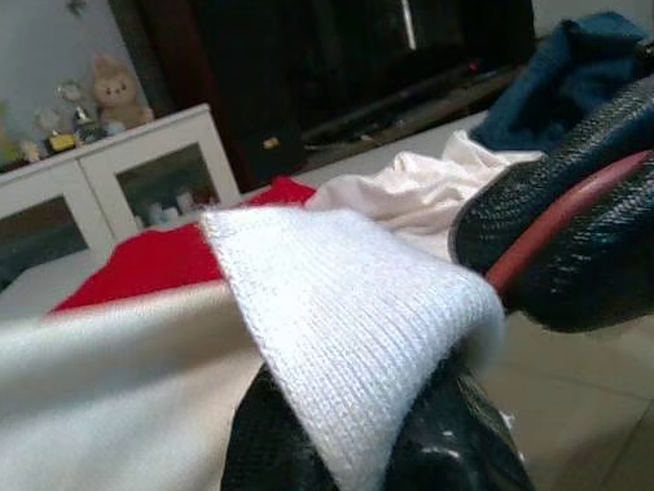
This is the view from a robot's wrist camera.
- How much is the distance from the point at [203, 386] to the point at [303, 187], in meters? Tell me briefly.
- Measured point to point, the point at [203, 386] and the point at [303, 187] are 0.746 meters apart.
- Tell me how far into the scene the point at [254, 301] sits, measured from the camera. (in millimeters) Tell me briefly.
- In this image, the depth of the point at [254, 301] is roughly 66 millimeters.
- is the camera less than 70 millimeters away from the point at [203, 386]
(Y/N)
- N
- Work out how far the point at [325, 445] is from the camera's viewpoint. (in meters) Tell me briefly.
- Looking through the camera, the point at [325, 445] is about 0.056 meters away.
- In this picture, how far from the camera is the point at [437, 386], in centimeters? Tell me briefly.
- The estimated depth of the point at [437, 386] from the camera is 6.4 centimeters.
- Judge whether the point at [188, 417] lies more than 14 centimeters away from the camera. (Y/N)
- N
